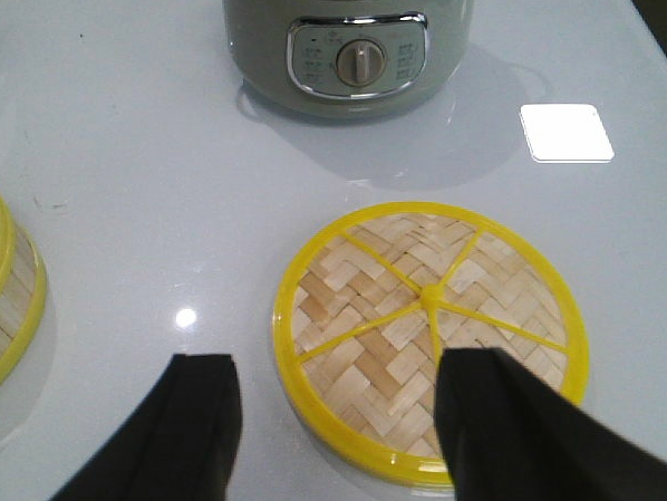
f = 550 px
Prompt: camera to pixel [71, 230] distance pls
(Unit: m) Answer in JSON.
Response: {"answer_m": 0.463}

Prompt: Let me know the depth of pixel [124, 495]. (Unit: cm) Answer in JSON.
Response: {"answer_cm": 7.2}

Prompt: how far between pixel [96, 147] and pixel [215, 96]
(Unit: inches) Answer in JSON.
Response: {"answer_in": 5.1}

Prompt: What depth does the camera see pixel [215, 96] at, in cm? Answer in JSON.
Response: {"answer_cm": 57.0}

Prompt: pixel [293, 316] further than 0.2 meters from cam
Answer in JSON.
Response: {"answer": true}

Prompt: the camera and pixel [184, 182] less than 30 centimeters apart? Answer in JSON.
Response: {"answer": false}

